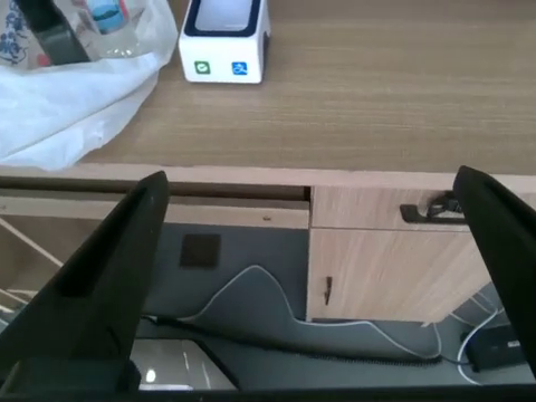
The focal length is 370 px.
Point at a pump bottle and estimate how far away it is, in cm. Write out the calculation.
Pixel: (46, 32)
Edges: (36, 39), (67, 21)
Apparent size = √((67 − 36)² + (39 − 21)²) = 36 px
Actual size ≈ 3.5 cm
Depth = focal length × actual size ÷ apparent size = 370 × 3.5 ÷ 36 = 36.0 cm
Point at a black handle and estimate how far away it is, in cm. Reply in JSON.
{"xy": [433, 209], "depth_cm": 45.1}
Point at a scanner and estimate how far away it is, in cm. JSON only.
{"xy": [222, 45], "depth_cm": 41.8}
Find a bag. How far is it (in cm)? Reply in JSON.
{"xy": [37, 95], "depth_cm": 35.5}
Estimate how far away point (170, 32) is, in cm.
46.9
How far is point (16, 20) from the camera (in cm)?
46.3
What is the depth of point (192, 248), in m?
1.113
